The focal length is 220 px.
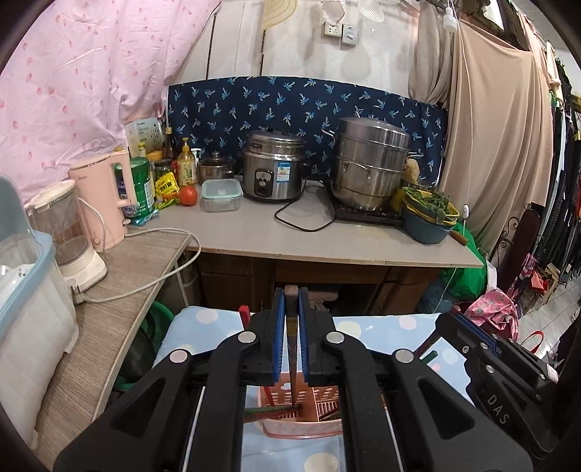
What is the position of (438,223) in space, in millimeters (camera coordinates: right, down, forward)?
(499, -40, 638)

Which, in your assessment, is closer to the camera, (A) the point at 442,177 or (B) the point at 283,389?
(B) the point at 283,389

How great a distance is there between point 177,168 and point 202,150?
0.832 ft

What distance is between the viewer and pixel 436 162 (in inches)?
36.09

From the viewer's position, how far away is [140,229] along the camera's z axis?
1.848 feet

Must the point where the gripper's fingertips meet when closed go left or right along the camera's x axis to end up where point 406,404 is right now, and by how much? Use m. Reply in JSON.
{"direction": "right", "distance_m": 0.034}

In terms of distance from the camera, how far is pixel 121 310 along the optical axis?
0.322m

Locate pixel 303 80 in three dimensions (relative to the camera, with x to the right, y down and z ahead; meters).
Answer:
(0.053, -0.702, 0.836)

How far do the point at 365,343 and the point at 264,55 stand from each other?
1.248 m

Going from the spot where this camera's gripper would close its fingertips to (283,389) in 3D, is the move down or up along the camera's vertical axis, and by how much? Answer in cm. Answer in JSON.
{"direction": "down", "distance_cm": 16.4}

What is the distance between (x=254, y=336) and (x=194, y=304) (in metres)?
0.870

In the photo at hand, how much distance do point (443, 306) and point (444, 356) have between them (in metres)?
0.706

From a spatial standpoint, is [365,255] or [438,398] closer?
[438,398]

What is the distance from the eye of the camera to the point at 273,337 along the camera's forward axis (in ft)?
0.271

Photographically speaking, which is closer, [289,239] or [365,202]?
[289,239]

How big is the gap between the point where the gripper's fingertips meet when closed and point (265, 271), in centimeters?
66.9

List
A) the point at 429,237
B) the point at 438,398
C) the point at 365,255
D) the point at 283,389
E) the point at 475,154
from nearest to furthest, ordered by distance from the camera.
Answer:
the point at 438,398, the point at 283,389, the point at 365,255, the point at 429,237, the point at 475,154

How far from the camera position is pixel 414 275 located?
79.9cm

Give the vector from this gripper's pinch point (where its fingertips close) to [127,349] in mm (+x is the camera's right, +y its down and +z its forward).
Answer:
(-282, 160, 139)

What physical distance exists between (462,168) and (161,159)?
141.7cm

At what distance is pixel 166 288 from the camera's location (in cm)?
62.3

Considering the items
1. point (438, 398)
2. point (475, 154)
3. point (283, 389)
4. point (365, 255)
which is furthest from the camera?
point (475, 154)

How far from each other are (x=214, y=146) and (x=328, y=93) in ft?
2.029

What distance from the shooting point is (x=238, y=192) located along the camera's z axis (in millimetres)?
769

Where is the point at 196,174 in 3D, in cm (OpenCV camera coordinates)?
(-42.8, -27.6, 92.0)

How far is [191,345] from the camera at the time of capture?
0.364 meters

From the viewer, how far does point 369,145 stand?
66.3 cm
